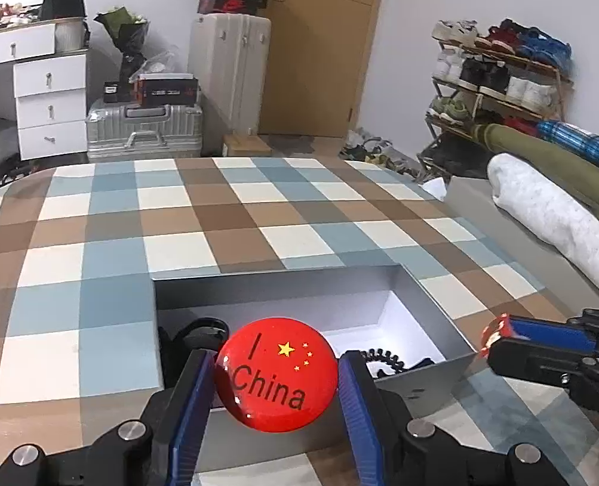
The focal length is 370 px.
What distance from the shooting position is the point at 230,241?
375 mm

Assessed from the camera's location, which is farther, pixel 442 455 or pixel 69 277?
pixel 69 277

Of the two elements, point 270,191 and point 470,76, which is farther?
point 470,76

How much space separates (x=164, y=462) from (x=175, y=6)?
211.6 cm

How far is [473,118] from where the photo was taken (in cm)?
151.7

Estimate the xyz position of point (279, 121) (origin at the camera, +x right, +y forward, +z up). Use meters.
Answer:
(-0.120, 2.302, 0.789)

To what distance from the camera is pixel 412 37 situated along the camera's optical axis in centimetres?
192.5

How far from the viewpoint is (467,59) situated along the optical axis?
4.396 feet

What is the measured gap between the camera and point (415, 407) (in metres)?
0.21

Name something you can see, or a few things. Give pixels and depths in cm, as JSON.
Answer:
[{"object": "grey box", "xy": [407, 281], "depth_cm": 26.5}, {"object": "round red badge", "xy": [276, 376], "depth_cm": 11.5}, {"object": "checked bed cover", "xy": [180, 197], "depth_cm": 44.5}]

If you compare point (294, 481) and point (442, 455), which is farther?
point (294, 481)

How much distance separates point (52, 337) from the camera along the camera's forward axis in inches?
8.65

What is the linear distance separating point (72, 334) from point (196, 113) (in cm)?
130.5

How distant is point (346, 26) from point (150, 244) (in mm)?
2331

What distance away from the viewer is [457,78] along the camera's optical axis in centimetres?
140.9

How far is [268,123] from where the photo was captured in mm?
2273

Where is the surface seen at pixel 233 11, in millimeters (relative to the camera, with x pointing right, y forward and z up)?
(-288, 1473, 1104)

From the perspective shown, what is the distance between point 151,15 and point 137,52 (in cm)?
25.4
